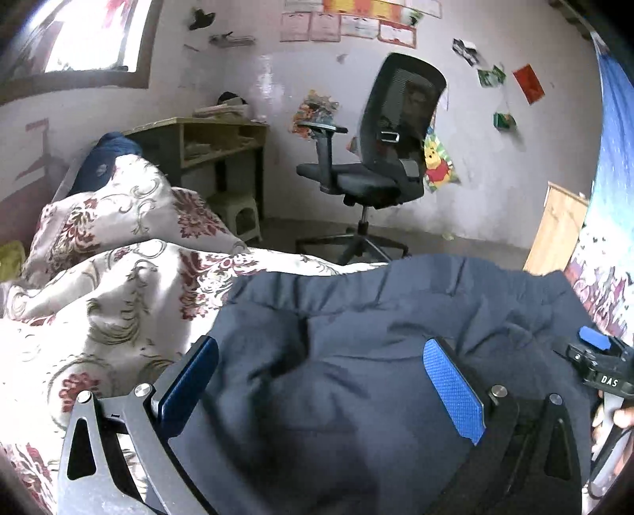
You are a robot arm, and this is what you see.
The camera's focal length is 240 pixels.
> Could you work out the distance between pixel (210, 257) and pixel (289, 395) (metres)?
0.325
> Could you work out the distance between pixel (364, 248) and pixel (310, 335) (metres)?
1.030
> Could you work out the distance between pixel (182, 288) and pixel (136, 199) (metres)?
0.197
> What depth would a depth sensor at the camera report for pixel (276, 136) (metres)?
1.483
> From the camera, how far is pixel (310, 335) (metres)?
0.165
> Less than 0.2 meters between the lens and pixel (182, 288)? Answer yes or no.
No.
